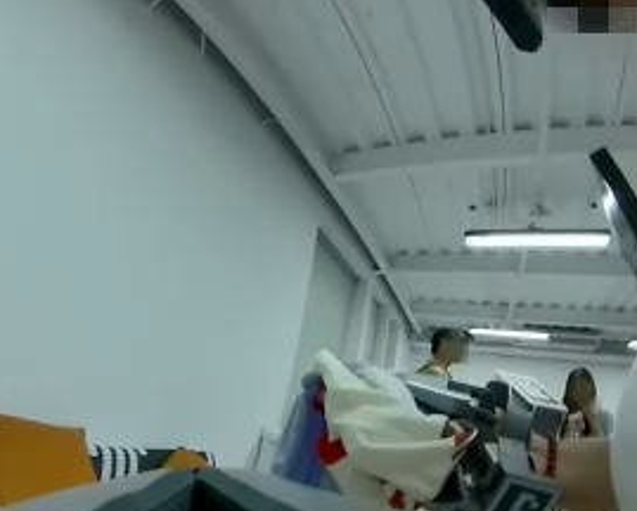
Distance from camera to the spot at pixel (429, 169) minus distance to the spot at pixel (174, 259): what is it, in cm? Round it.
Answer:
~98 centimetres
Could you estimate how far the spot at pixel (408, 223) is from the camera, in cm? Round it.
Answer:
~334 centimetres
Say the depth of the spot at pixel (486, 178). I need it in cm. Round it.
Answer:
~266 centimetres
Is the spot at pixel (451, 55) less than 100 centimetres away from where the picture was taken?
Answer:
no
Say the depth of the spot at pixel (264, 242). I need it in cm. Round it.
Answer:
~205 centimetres
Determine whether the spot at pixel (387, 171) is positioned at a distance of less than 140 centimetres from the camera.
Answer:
no
